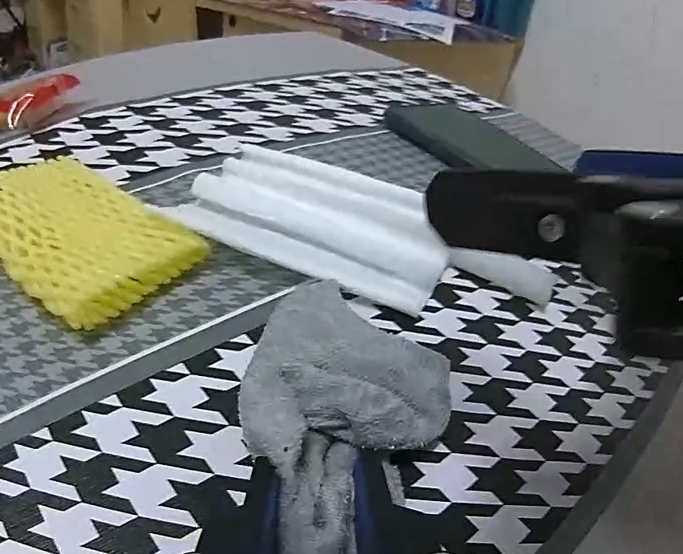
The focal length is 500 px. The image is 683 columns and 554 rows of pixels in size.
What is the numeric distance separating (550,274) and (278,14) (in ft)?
2.298

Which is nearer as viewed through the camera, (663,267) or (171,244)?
(663,267)

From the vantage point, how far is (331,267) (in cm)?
19.3

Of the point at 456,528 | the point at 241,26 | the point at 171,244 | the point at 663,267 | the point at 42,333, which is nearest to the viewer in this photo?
the point at 663,267

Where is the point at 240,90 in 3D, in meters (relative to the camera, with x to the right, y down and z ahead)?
(-0.076, -0.147, 0.363)

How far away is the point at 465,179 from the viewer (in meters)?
0.107

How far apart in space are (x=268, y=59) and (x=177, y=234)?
1.082 ft

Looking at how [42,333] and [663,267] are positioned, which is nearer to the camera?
[663,267]

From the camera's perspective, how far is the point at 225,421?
137 mm

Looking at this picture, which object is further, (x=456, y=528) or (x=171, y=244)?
(x=171, y=244)

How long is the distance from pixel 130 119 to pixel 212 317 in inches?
7.93

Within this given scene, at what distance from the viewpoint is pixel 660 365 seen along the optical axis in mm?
189

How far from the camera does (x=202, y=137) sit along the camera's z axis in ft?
0.938

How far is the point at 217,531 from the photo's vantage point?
0.276 ft

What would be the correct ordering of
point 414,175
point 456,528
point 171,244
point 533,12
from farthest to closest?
point 533,12
point 414,175
point 171,244
point 456,528

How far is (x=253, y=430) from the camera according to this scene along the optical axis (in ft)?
0.395

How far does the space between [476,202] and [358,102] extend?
295mm

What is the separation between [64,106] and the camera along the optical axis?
0.316 meters

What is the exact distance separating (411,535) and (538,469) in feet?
0.243

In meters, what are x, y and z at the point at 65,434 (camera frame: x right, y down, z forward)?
(-0.081, 0.044, 0.123)

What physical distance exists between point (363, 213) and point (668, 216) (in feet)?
0.535

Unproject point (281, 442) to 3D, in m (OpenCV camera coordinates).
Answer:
(-0.015, 0.040, 0.115)

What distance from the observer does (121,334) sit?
15.7 cm
